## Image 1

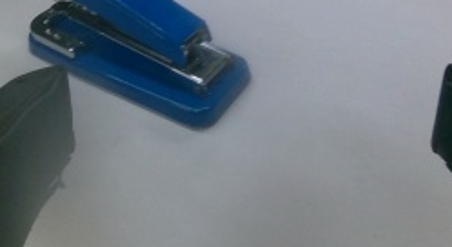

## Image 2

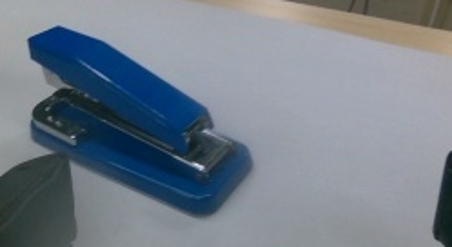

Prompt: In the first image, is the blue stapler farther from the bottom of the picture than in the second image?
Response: yes

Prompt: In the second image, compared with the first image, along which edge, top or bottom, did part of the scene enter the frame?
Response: top

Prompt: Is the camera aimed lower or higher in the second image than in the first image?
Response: higher

